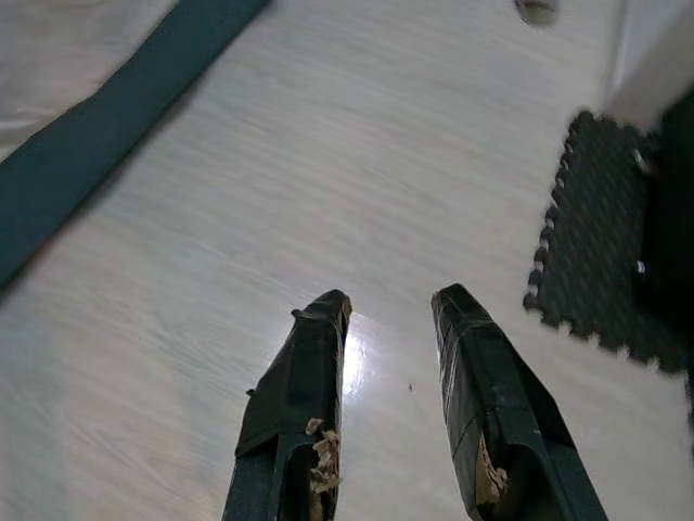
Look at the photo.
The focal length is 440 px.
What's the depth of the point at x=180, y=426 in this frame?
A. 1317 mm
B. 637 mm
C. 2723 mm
B

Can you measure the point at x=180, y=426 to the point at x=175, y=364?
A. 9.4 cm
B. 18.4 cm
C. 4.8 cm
A

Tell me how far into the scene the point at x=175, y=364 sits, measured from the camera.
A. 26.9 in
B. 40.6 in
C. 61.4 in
A

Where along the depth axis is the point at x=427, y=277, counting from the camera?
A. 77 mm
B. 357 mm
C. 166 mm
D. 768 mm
D

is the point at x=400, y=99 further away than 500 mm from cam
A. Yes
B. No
A

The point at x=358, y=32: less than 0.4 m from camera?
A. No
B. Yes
A

